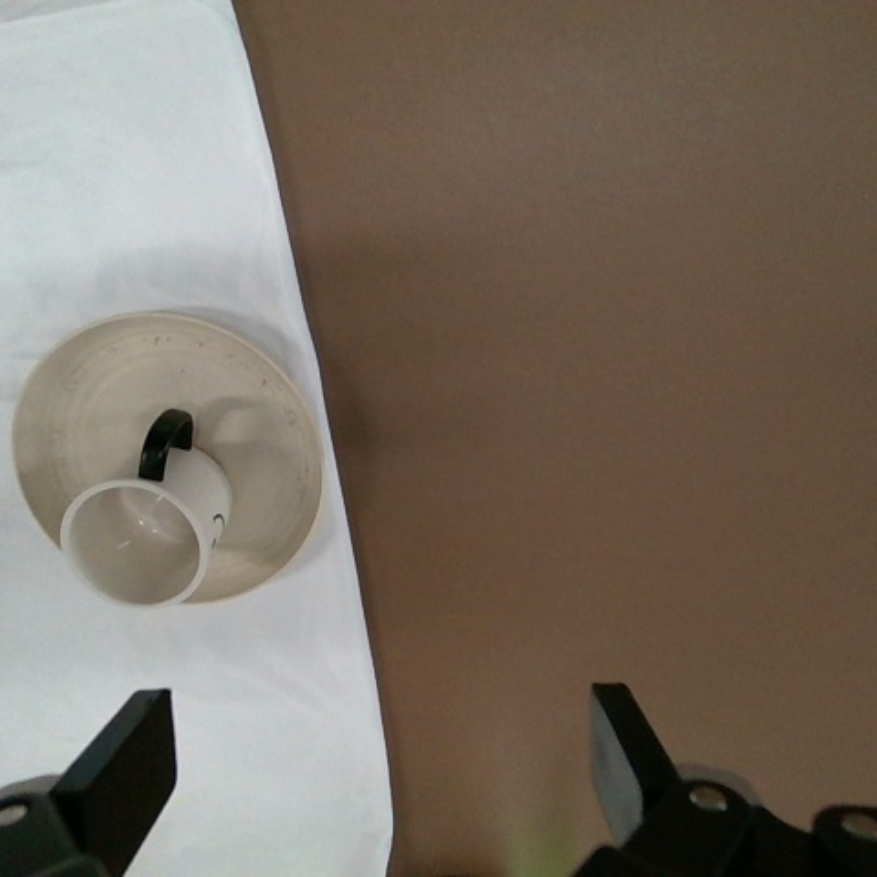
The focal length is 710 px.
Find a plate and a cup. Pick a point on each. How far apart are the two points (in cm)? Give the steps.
Plate: pixel (94, 393), depth ≈ 52.2 cm
Cup: pixel (139, 538), depth ≈ 55.4 cm
Offset across the image ≈ 11.3 cm
Depth offset = 55.4 - 52.2 = 3.2 cm
Straight-line distance = sqrt(offset across the image^2 + depth offset^2) = sqrt(11.3^2 + 3.2^2) = 11.7 cm
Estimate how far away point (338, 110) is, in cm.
46.4
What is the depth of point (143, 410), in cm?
52.6
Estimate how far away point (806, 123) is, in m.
0.46
